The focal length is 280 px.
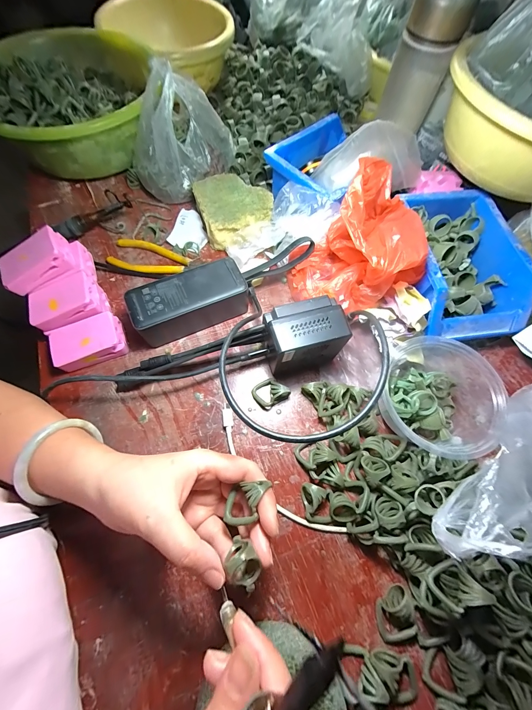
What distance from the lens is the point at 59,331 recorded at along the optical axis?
0.31 m

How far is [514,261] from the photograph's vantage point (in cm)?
31.4

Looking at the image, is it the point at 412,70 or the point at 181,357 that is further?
the point at 412,70

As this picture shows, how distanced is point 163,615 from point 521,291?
18.89 inches

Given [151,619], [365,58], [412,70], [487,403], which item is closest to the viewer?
[151,619]

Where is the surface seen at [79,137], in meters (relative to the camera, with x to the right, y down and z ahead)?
(-0.237, -0.276, 0.351)

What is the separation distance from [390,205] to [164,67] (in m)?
0.31

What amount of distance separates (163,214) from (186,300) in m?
0.20

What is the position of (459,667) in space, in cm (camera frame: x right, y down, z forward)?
(15.0, 24.2, 21.4)

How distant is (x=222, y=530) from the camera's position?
0.721 feet

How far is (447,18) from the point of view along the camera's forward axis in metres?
0.31

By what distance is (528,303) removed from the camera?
1.005ft

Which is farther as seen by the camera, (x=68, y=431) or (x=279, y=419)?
(x=279, y=419)

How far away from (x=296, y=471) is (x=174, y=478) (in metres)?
0.13

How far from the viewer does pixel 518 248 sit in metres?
0.31

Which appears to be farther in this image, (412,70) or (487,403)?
(412,70)

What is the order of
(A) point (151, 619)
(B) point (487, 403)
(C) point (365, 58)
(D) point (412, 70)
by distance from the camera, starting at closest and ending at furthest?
1. (A) point (151, 619)
2. (B) point (487, 403)
3. (D) point (412, 70)
4. (C) point (365, 58)

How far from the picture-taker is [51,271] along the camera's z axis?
300 mm

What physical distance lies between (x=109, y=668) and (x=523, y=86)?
25.65 inches

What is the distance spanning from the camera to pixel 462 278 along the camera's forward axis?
36.0cm

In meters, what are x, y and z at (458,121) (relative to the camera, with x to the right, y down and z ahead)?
(0.217, -0.263, 0.312)

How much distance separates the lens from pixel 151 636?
22.8cm

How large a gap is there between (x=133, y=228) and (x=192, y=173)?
0.12 meters
